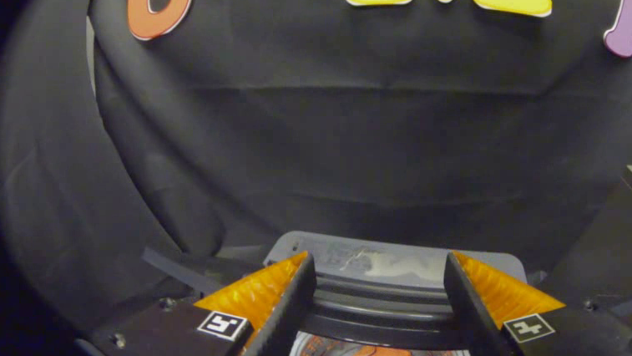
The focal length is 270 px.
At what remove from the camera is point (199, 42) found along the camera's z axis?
1.135 feet

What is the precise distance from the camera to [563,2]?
5.59 inches

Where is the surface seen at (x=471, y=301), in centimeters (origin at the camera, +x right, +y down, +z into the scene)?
(6.1, 6.3, 8.9)

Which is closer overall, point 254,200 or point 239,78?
point 239,78

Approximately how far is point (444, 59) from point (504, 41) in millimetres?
83

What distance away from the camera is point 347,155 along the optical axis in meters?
0.386

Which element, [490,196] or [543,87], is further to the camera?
[490,196]

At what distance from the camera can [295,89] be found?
34.9 cm

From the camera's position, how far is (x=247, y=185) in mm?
493

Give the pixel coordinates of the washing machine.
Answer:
[380, 317]

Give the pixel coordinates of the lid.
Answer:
(392, 260)

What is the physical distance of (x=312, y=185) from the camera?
440mm

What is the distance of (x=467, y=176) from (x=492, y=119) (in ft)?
0.348

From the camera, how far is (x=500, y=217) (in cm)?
36.5

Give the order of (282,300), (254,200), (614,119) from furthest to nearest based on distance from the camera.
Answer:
(254,200), (614,119), (282,300)

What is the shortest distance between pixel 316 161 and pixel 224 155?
0.601 feet

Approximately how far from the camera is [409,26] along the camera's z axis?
9.69 inches

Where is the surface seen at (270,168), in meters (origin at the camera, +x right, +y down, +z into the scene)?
(-0.077, -0.017, 0.450)

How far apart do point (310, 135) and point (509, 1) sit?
0.337 m
